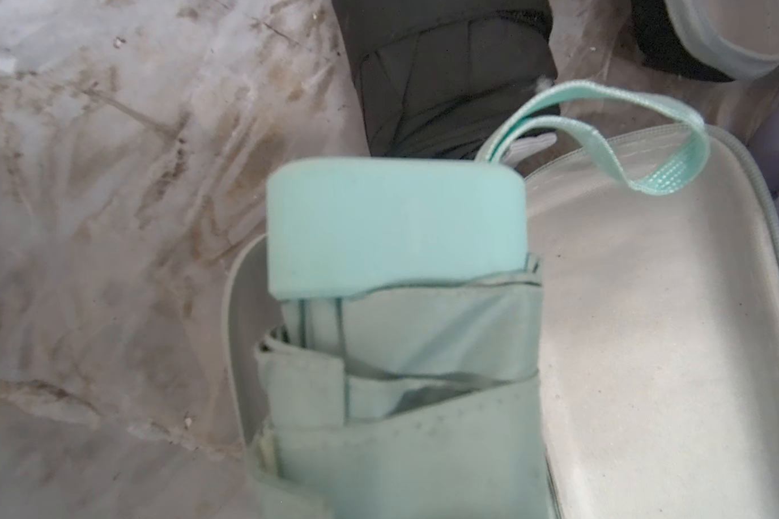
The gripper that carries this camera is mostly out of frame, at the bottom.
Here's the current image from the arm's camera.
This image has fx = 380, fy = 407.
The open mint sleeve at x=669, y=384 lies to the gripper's right.
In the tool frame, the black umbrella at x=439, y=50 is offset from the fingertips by 0.8 centimetres to the right, 9.8 centimetres up and 6.9 centimetres forward.
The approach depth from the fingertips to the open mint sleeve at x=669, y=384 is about 4.5 centimetres.
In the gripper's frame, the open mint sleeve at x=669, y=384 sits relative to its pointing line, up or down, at 0.1 centimetres up.
